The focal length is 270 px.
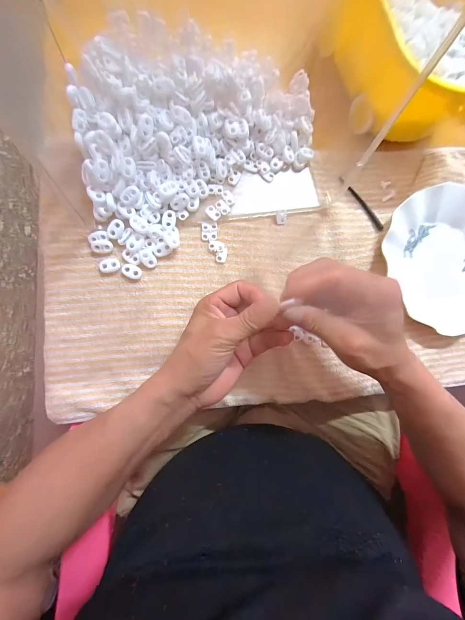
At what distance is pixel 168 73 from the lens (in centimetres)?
28.1

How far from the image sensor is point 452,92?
27.4 cm

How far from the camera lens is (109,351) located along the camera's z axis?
310 mm

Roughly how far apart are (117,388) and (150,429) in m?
0.08

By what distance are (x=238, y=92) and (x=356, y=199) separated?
190 millimetres

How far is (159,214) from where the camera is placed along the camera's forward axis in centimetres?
31.5

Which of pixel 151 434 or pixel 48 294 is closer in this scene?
pixel 151 434

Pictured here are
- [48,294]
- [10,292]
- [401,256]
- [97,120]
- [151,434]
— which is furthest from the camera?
[10,292]

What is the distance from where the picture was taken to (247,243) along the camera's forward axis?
339 millimetres

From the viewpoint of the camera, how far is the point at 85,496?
239mm

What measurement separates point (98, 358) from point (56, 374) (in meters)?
0.05

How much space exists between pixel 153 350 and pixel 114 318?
0.06 meters

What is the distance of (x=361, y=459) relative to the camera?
1.253 ft

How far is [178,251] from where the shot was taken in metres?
0.33

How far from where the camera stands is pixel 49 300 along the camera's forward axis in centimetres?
30.6

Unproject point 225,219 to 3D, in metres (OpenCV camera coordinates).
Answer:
(-0.009, -0.110, 0.335)

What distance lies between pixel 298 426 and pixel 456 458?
0.18m

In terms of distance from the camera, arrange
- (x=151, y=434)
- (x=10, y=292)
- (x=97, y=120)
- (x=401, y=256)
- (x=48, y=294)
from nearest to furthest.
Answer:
(x=151, y=434) → (x=97, y=120) → (x=48, y=294) → (x=401, y=256) → (x=10, y=292)

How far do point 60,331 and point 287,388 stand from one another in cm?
26.6

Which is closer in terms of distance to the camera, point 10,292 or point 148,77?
point 148,77

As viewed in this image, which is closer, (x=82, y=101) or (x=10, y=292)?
(x=82, y=101)

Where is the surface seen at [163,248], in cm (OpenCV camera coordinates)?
(-8.0, -7.1, 31.9)

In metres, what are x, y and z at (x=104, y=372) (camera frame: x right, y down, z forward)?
(-0.142, 0.070, 0.305)
